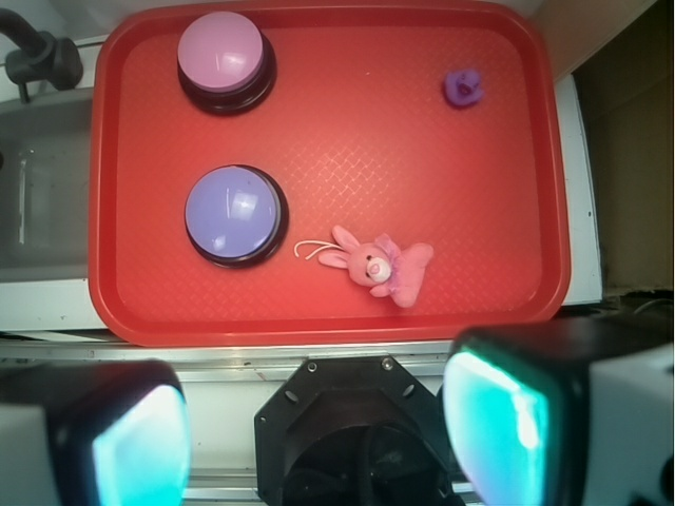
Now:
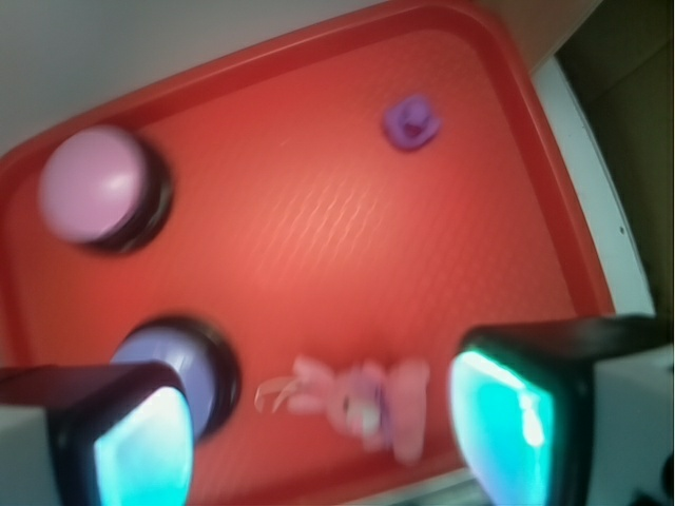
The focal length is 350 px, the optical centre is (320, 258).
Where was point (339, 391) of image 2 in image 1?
[363, 253]
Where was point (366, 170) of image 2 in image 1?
[422, 111]
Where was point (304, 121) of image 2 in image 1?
[386, 63]
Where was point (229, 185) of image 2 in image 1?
[319, 89]
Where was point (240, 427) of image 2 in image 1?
[277, 267]
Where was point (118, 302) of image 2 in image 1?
[206, 149]
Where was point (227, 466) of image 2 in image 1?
[256, 294]
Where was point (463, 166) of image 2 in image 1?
[490, 130]
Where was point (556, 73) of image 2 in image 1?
[571, 88]
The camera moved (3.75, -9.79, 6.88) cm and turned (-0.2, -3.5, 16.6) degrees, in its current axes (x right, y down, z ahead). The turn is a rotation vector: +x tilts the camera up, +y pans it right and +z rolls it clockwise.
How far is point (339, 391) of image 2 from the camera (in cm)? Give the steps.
Match in image 1: (363, 253)
Lens distortion: small
Corrected for the turn = (363, 253) rotated by (0.2, 3.5, -16.6) degrees = (381, 236)
Parallax in y = 236 - 391 = -155 px
Pixels from centre = 236 - 258 = -22 px
Depth = (focal length * move down - pixels from centre * move ahead) / parallax = (350 * (-9.79) - (-22) * 6.88) / (-155) = (-3426.5 - (-151.36)) / (-155) = -3275.14 / (-155) = 21.1 cm
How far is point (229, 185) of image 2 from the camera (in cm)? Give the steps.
Match in image 1: (319, 89)
Lens distortion: small
Corrected for the turn = (319, 89) rotated by (0.2, 3.5, -16.6) degrees = (292, 92)
Parallax in y = 92 - 185 = -93 px
Pixels from centre = 92 - 258 = -166 px
Depth = (focal length * move down - pixels from centre * move ahead) / parallax = (350 * (-9.79) - (-166) * 6.88) / (-93) = (-3426.5 - (-1142.08)) / (-93) = -2284.42 / (-93) = 24.6 cm
